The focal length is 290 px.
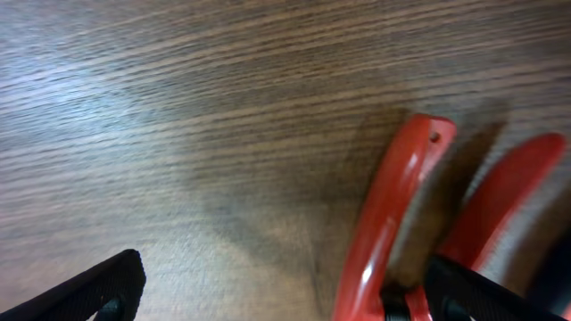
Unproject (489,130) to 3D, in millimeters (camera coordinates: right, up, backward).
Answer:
(72, 10, -100)

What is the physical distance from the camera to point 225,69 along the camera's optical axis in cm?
9.8

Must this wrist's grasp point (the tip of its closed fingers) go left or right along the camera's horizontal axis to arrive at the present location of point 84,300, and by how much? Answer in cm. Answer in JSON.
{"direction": "left", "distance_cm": 4.7}

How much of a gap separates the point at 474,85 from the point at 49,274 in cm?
19.1

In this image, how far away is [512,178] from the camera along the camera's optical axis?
88 millimetres

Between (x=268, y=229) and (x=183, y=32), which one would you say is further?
(x=268, y=229)

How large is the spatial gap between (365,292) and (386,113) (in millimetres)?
65

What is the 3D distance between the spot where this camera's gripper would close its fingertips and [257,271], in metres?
0.035

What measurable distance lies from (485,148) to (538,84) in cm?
2.5

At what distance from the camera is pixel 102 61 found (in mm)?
99

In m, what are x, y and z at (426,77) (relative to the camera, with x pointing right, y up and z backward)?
(0.048, 0.027, -0.096)

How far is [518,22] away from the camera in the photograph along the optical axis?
8.9 centimetres

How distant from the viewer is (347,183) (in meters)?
0.109

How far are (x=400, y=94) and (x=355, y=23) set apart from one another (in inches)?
1.10

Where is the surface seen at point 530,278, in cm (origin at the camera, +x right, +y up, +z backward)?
(10.2, -4.9, -11.9)

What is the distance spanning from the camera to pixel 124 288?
0.275 feet

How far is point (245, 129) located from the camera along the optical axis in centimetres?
10.5

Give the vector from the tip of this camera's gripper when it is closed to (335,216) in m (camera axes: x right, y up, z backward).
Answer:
(0.021, 0.012, -0.020)

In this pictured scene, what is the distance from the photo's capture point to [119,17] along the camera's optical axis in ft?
0.310

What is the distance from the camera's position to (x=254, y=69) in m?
0.098

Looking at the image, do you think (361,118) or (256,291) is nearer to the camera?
(361,118)

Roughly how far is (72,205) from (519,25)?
0.573 ft

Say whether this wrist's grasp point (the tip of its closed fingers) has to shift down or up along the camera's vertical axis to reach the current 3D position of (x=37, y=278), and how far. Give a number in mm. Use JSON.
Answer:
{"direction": "down", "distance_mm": 20}
